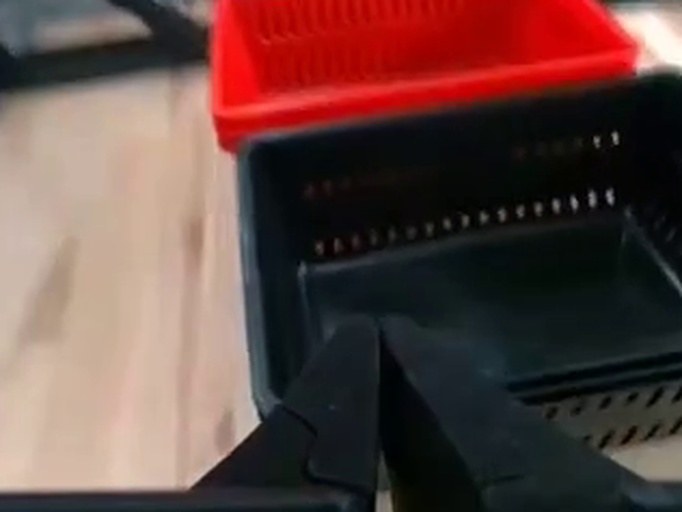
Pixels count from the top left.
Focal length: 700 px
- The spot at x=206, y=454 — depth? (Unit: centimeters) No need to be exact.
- approx. 39 cm
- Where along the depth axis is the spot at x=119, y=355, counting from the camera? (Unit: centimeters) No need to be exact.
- approx. 45 cm
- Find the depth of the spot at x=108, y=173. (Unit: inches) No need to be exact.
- approx. 24 in
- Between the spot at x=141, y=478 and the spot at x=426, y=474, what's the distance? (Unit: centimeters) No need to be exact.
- approx. 35 cm
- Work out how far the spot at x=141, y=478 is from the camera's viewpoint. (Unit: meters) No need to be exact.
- approx. 0.39 m
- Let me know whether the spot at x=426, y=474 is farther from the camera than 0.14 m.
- no
